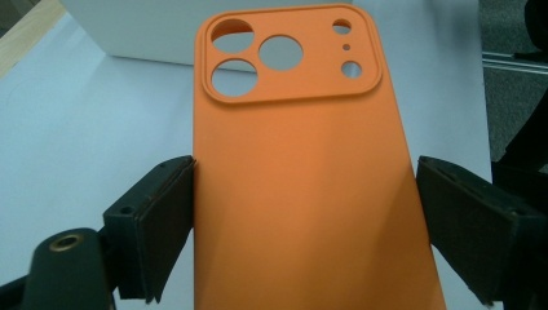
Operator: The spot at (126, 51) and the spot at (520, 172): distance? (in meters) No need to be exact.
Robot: 0.54 m or so.
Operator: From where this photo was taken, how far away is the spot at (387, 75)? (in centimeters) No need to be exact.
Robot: Roughly 10 cm.
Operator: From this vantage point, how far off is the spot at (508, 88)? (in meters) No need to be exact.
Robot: 1.03 m.
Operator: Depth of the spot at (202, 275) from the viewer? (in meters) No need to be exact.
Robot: That's 0.08 m.
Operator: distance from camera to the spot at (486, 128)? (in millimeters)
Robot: Its depth is about 236 mm.
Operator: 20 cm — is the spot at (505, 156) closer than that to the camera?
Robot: no
